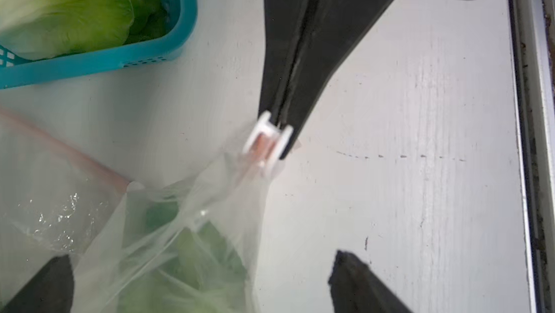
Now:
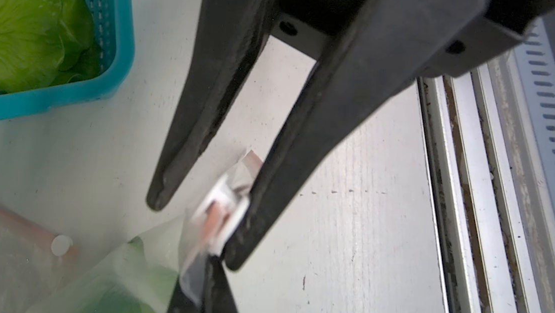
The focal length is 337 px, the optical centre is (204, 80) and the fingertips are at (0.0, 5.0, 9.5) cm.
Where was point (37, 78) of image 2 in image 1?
[111, 39]
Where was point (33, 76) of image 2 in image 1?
[108, 38]
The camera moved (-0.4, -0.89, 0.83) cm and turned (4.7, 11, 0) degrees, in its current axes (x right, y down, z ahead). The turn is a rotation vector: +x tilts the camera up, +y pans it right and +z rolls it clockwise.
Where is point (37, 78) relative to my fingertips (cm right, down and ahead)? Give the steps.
In image 1: (111, 39)
Lens distortion: small, but non-square pixels can throw off triangulation
Depth by eye ≈ 27.8 cm
Right of the camera = (x − centre x) × depth ÷ focal length = (37 − 204) × 27.8 ÷ 337 = -13.8 cm
Down from the camera = (y − centre y) × depth ÷ focal length = (78 − 80) × 27.8 ÷ 337 = -0.2 cm
Offset = (right, down, depth) − fingertips = (-13.8, -0.2, 27.8) − (0.0, 5.0, 9.5) = (-13.8, -5.2, 18.3) cm
Is that point where the fingertips would close? no
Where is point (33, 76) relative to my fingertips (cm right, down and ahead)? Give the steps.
In image 1: (108, 38)
Lens distortion: small, but non-square pixels can throw off triangulation
Depth by eye ≈ 27.8 cm
Right of the camera = (x − centre x) × depth ÷ focal length = (33 − 204) × 27.8 ÷ 337 = -14.1 cm
Down from the camera = (y − centre y) × depth ÷ focal length = (76 − 80) × 27.8 ÷ 337 = -0.3 cm
Offset = (right, down, depth) − fingertips = (-14.1, -0.3, 27.8) − (0.0, 5.0, 9.5) = (-14.1, -5.3, 18.3) cm
Is that point where the fingertips would close? no
